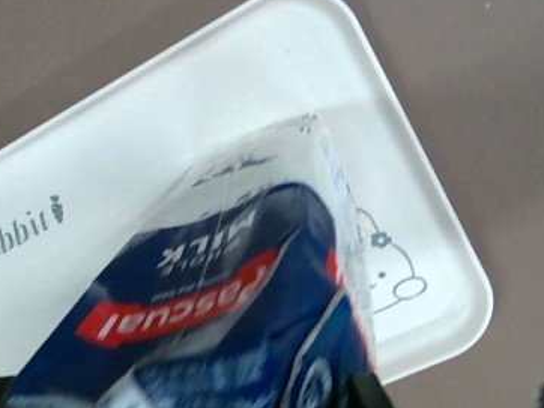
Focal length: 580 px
For this image, determine the depth of pixel (433, 62). [cm] Reply in plain English. Depth: 29.6 centimeters.
Check whether pixel (151, 212) lies at a greater depth than pixel (350, 285). Answer yes or no. yes
If I'm looking through this camera, how far away is pixel (20, 96) in cm? Reply in plain English. Around 30.9 centimeters.
